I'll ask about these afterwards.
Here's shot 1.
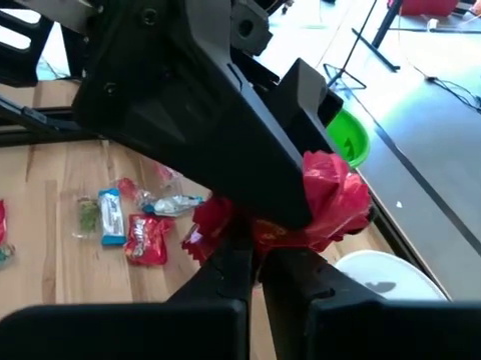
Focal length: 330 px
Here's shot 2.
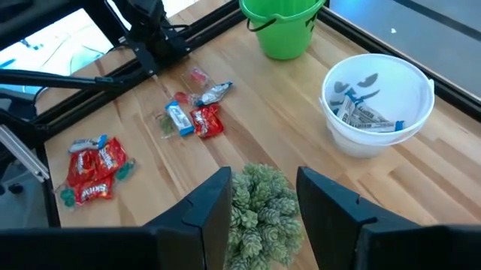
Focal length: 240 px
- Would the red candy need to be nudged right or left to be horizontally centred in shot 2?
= right
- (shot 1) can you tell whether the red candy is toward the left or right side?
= left
